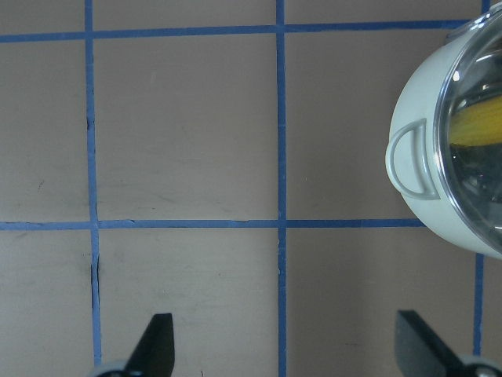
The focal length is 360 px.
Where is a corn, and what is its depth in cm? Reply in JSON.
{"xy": [476, 125], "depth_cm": 35.0}
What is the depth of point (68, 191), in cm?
46.2
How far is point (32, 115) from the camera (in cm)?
46.0
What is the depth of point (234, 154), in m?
0.45
